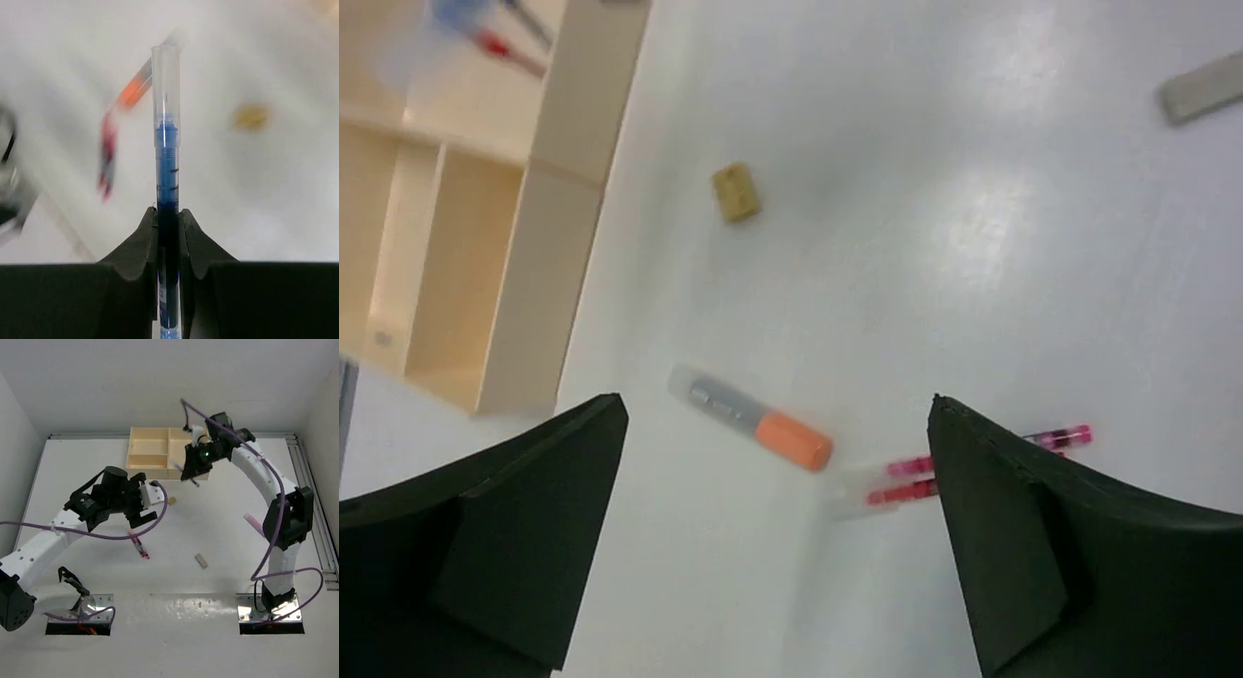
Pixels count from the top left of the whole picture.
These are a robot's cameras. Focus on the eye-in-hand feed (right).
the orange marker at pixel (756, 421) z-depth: 35.8 cm.
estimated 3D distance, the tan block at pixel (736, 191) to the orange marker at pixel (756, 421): 14.7 cm.
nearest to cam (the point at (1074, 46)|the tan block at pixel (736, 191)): The point at (1074, 46).
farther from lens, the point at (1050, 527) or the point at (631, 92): The point at (631, 92).
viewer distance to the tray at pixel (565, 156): 35.2 cm.
